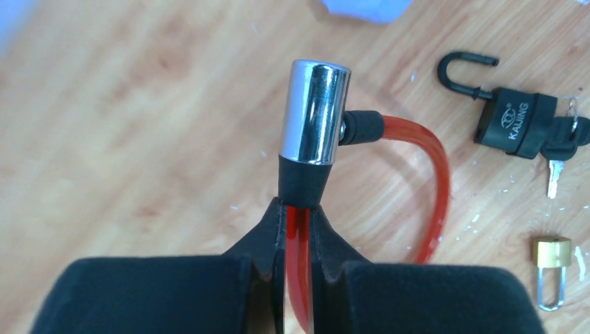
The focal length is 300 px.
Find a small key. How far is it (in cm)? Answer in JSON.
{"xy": [564, 140], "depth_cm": 26.2}
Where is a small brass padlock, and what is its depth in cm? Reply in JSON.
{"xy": [552, 247], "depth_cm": 27.6}
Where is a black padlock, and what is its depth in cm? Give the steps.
Position in the image: (519, 111)
Edge pixels: (437, 68), (545, 139)
Apparent size = √((545 - 437)² + (139 - 68)²) = 129 px
Real size ≈ 11.0 cm
Distance = focal length × real size / apparent size = 300 × 11.0 / 129 = 25.6 cm
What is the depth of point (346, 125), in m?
0.131
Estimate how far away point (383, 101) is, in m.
0.294
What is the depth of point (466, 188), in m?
0.292
